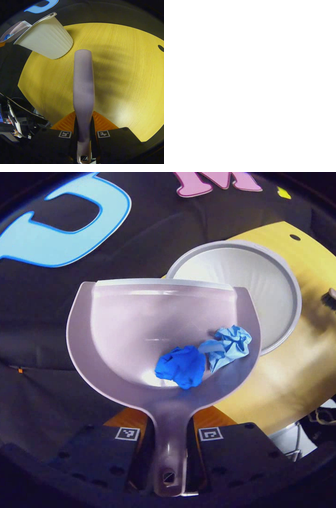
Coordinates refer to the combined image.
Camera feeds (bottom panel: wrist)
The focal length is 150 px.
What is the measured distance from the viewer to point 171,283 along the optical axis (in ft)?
0.473

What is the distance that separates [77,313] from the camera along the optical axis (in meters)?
0.126

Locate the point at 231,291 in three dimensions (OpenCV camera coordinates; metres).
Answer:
(0.073, -0.064, 0.153)

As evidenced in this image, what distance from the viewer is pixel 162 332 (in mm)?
147

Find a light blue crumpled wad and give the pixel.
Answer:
(230, 344)

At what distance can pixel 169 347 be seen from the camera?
0.146 metres

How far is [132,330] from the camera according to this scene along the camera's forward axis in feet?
0.475

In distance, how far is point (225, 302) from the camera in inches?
6.17

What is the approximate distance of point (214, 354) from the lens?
0.138 metres

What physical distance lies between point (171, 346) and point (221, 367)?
0.056 m

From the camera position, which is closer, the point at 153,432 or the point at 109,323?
the point at 153,432

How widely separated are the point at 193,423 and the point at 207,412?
19 millimetres

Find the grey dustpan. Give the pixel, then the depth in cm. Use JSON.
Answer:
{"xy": [132, 331], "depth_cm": 14.5}

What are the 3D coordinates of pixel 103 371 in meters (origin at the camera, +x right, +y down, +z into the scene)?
(-0.060, 0.032, 0.126)

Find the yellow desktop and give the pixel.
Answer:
[313, 349]

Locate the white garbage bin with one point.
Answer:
(244, 276)

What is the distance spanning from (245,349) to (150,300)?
110mm

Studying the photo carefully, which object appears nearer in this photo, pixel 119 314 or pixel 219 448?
pixel 219 448

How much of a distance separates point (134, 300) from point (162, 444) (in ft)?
0.495

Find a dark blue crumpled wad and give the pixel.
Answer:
(182, 367)

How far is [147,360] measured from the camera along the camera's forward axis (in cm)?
14.2
